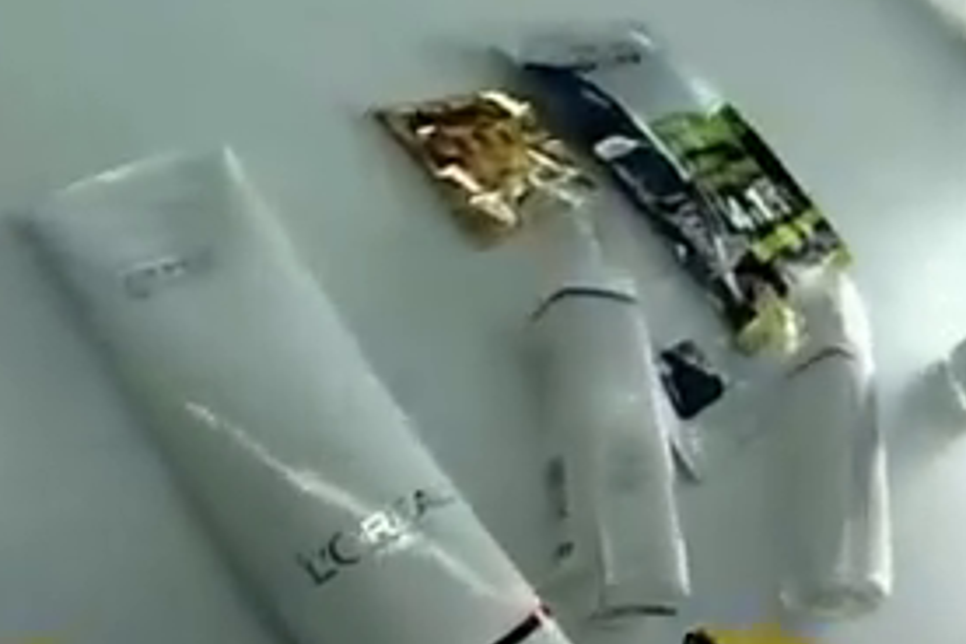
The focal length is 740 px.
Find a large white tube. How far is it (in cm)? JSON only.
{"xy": [355, 544], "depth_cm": 13.7}
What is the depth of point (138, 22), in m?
0.24
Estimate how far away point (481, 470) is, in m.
0.18
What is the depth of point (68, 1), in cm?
24.3
